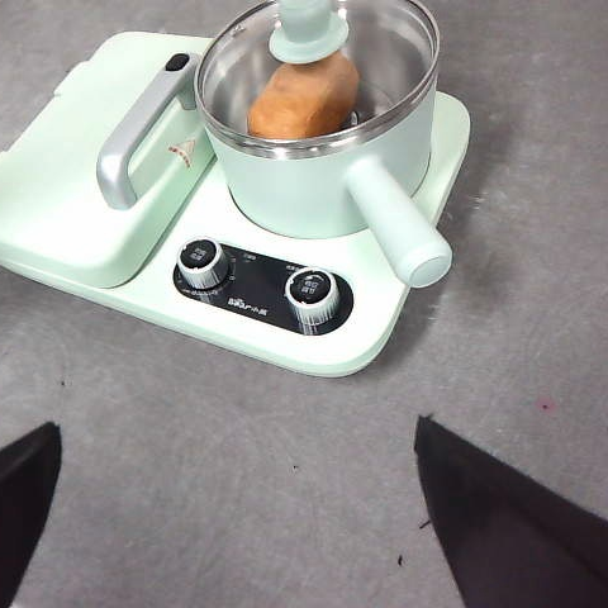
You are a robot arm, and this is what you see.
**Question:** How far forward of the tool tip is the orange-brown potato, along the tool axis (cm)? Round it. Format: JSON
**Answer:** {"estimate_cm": 29}

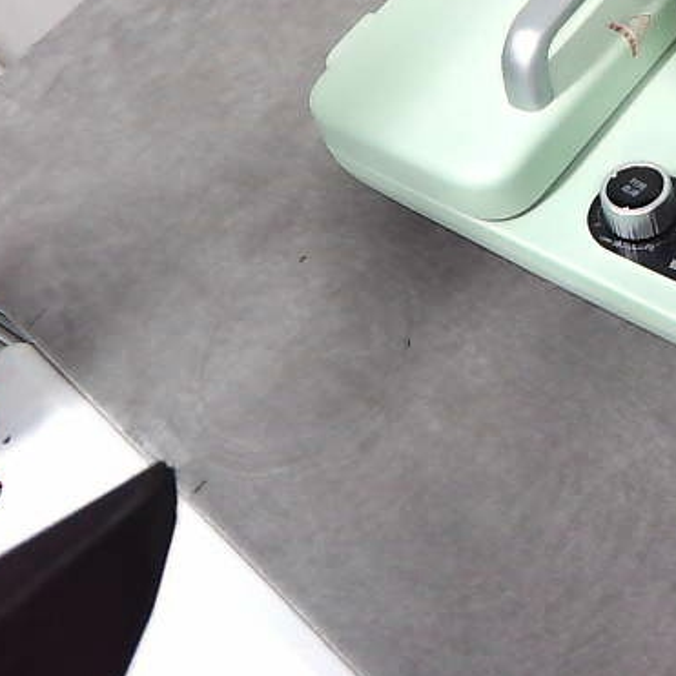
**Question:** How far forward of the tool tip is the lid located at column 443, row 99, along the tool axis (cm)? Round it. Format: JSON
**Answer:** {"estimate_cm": 35}

